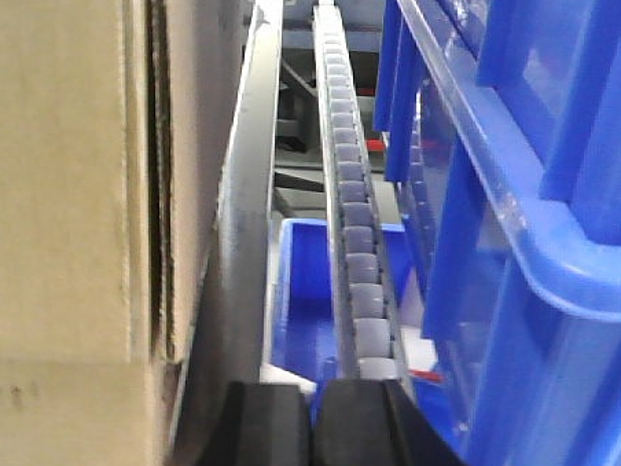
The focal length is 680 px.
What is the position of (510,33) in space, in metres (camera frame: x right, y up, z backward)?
(0.084, 0.084, -0.290)

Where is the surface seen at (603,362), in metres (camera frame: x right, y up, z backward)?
(0.100, -0.044, -0.234)

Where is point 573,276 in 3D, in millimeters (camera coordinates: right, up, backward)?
(75, -13, -197)

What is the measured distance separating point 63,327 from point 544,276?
0.458 ft

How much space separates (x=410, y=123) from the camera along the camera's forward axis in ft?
1.811

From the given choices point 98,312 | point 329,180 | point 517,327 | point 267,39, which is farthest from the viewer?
point 267,39

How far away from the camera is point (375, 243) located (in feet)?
1.692

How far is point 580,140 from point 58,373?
0.176m

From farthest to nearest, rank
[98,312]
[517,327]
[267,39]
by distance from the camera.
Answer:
1. [267,39]
2. [517,327]
3. [98,312]

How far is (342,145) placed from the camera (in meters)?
0.641

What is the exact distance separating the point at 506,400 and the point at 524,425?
0.65 inches

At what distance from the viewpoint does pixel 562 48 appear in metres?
0.235

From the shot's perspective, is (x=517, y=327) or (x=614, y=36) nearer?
(x=614, y=36)

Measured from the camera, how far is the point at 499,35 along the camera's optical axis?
11.55 inches

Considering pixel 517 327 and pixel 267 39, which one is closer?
pixel 517 327

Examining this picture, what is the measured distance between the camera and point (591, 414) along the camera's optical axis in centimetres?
24.7

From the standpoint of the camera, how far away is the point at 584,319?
22.4 centimetres

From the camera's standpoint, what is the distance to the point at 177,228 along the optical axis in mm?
195

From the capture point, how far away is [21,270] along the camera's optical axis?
17.9cm

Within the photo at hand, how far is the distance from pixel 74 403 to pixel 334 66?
63.9cm

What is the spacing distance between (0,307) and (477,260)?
0.731 ft

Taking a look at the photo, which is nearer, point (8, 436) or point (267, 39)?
point (8, 436)

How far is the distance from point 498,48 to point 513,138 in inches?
2.10
